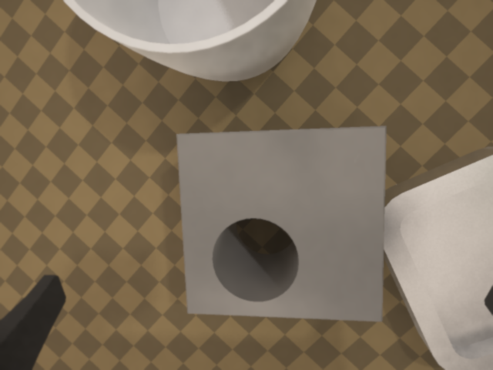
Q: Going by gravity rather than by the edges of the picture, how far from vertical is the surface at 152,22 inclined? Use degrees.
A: About 8 degrees
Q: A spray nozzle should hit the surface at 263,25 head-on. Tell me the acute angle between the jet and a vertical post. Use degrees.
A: About 89 degrees
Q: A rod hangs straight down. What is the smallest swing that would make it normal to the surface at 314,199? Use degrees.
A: About 0 degrees
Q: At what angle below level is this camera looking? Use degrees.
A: About 79 degrees
